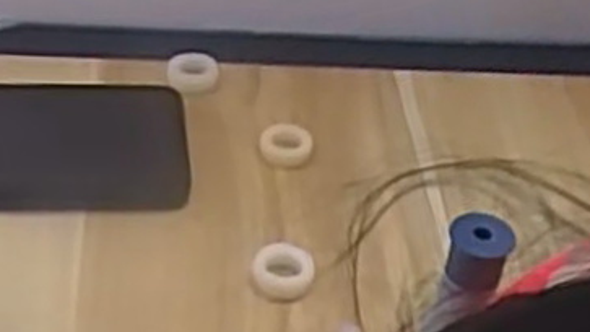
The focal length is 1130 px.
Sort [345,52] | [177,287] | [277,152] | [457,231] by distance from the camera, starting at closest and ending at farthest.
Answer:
[457,231] < [177,287] < [277,152] < [345,52]

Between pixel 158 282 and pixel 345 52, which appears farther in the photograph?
pixel 345 52

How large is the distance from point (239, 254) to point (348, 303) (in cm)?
4.7

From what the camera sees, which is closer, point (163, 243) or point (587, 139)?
point (163, 243)

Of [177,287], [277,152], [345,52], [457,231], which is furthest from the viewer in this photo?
[345,52]

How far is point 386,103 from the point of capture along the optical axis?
524 mm

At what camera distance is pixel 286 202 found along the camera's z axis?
0.47 metres

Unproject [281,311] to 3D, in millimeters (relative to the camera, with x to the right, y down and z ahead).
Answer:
(-5, 53, 417)

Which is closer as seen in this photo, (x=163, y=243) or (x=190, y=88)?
(x=163, y=243)

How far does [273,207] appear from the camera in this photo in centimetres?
46.6

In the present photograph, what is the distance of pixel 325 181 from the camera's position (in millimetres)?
482

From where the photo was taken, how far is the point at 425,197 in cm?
48.2

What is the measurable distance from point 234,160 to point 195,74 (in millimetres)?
57

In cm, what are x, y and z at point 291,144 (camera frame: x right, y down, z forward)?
(-0.1, -0.9, 48.8)

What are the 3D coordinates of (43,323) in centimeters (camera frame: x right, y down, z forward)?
(-8.9, 5.6, 39.9)

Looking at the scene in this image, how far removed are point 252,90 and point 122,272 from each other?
13.2 cm

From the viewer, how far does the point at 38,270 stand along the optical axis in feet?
1.39

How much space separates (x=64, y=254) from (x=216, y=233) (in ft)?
0.20

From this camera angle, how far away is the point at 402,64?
21.72 inches

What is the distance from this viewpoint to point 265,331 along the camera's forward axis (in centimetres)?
40.7

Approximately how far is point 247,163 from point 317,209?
4.3 centimetres

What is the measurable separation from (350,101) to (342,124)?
1.9cm

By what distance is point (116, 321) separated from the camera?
40.4 cm
